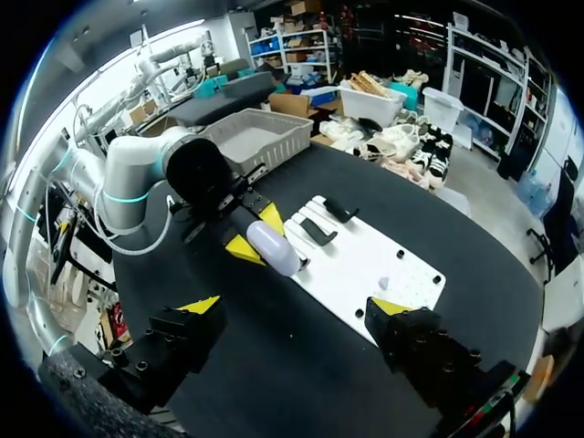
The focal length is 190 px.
**Question:** Camera-to-pixel (265, 64) range?
(A) 5886 millimetres (B) 1582 millimetres (C) 3052 millimetres (D) 11352 millimetres
**Answer:** (C) 3052 millimetres

**Question:** farther from camera: the case at (272, 249) or pixel (321, 79)?
(A) the case at (272, 249) (B) pixel (321, 79)
**Answer:** (B) pixel (321, 79)

**Question:** What's the camera depth reading for pixel (311, 71)?
(A) 627 millimetres (B) 1649 millimetres (C) 1017 millimetres (D) 2675 millimetres
**Answer:** (D) 2675 millimetres

